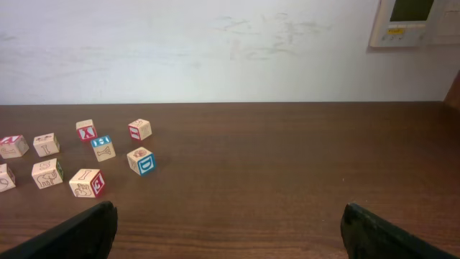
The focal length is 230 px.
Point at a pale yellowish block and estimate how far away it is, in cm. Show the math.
Pixel: (47, 146)
Opposite edges: (44, 135), (48, 154)
Span in pixels = √((48 - 44)² + (154 - 135)²) = 19 px
Physical span ≈ 3.6 cm
Depth = focal length · physical span / span in pixels = 230 · 3.6 / 19 = 43.6 cm
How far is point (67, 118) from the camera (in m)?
0.57
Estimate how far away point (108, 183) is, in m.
0.36
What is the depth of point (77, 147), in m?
0.45
